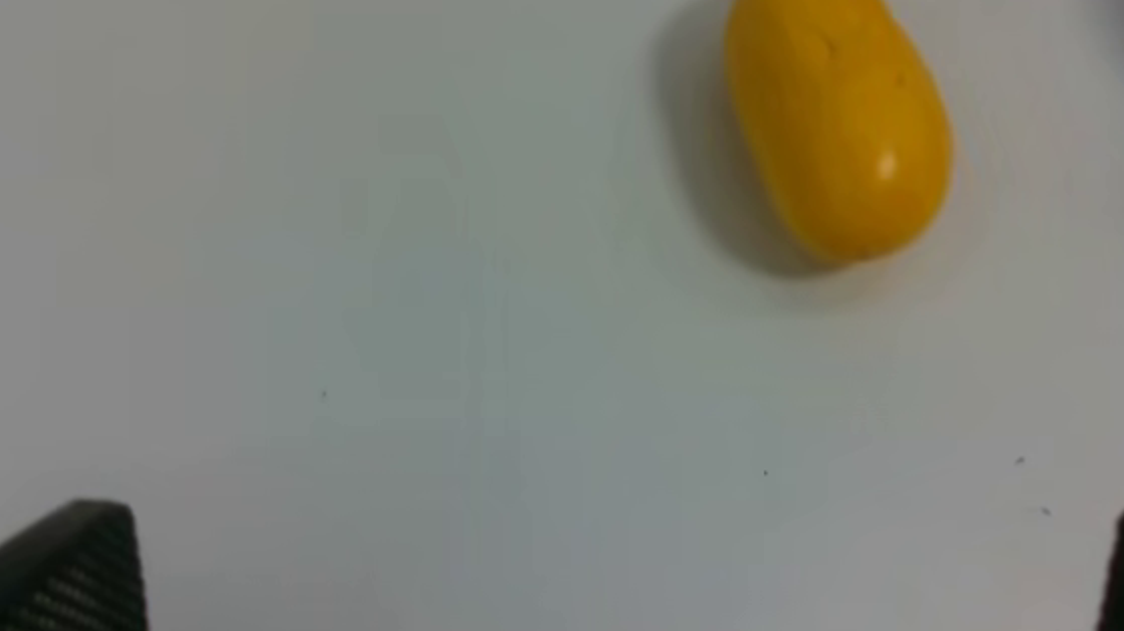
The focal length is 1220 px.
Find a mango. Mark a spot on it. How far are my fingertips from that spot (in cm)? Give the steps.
Where the fingertips would meet: at (615, 579), depth ~ 12.4 cm
Mango: at (845, 125), depth ~ 35.7 cm
Forward = object depth - fingertip depth = 35.7 - 12.4 = 23.3 cm
Right of the fingertips ~ 7.4 cm
Down from the fingertips ~ -7.6 cm
Distance = sqrt(forward**2 + right**2 + down**2) = sqrt(23.3**2 + 7.4**2 + (-7.6)**2) = 25.6 cm
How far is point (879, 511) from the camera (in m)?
0.357
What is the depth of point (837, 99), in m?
0.359
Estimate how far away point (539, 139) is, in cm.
41.7
